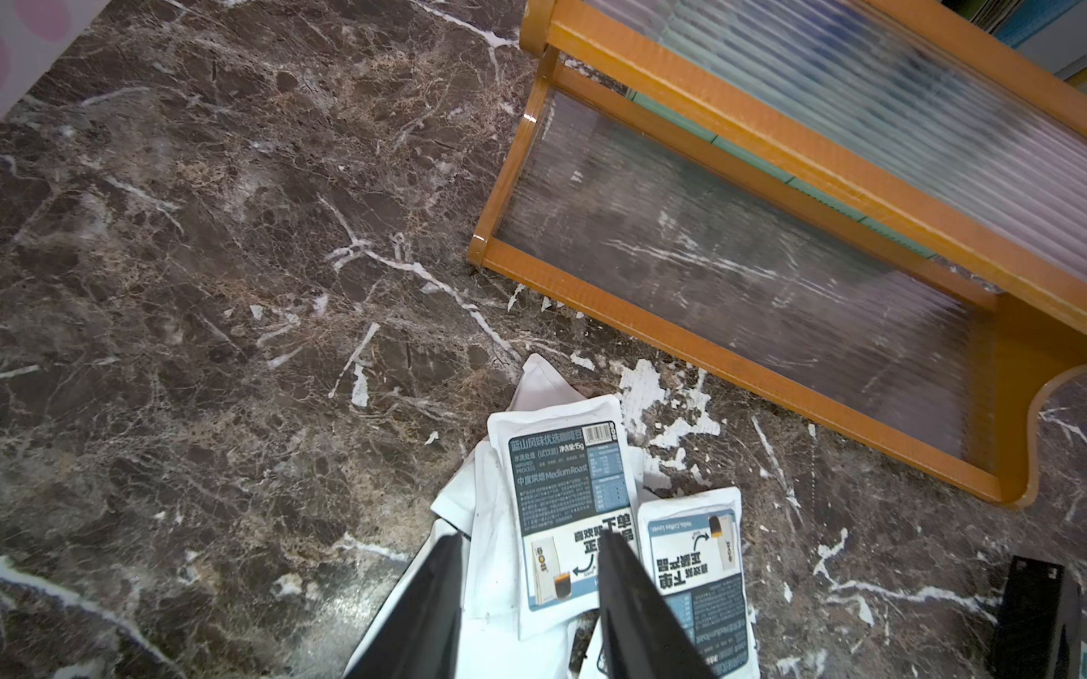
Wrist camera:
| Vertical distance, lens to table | 27.7 centimeters. |
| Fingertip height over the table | 17.5 centimeters. |
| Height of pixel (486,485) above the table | 1.5 centimeters. |
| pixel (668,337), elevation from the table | 2.0 centimeters. |
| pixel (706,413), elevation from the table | 0.0 centimeters. |
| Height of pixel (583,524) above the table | 2.7 centimeters. |
